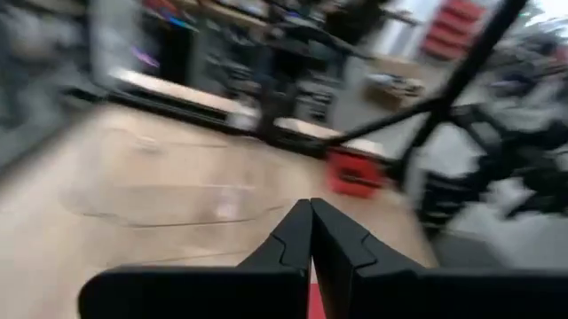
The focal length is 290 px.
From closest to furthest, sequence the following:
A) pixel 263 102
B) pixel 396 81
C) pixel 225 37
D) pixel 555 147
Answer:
pixel 263 102 → pixel 555 147 → pixel 225 37 → pixel 396 81

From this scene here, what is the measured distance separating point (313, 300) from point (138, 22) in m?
2.541

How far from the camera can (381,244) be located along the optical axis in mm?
69

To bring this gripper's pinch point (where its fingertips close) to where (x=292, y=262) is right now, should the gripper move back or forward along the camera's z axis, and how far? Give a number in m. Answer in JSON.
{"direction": "back", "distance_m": 0.050}

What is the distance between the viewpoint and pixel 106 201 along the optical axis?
17.11 inches

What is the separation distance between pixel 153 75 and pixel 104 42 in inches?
35.14

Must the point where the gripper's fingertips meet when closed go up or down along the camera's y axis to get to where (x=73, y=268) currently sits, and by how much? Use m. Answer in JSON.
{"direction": "down", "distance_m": 0.111}

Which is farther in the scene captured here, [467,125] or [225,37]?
[225,37]

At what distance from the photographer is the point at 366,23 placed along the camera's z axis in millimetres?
2276

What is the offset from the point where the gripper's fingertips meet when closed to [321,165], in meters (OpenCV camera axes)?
(0.077, -0.011, 0.593)

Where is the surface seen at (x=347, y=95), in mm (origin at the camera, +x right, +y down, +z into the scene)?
(796, -868, 3726)

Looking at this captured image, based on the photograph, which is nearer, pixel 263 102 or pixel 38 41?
pixel 263 102

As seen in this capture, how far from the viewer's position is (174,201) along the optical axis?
1.559 ft

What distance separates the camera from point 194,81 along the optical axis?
7.657 feet

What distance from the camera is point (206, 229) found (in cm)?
45.0

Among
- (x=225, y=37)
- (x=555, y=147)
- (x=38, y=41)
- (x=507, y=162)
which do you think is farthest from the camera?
(x=225, y=37)

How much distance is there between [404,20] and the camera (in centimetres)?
396.6

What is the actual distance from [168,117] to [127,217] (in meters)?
0.309

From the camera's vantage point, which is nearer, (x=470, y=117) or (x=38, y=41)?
(x=470, y=117)

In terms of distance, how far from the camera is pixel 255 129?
0.695 m

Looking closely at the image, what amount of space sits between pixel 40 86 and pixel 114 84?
0.981m

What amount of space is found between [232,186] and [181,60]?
2063mm

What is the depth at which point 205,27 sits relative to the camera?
6.806ft

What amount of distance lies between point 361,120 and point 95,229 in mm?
3136

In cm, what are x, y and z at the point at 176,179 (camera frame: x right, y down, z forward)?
(-19.8, 3.1, 51.8)

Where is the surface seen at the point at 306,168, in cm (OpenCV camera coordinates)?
(4.8, 1.6, 67.1)

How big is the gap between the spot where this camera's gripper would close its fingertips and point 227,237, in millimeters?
371
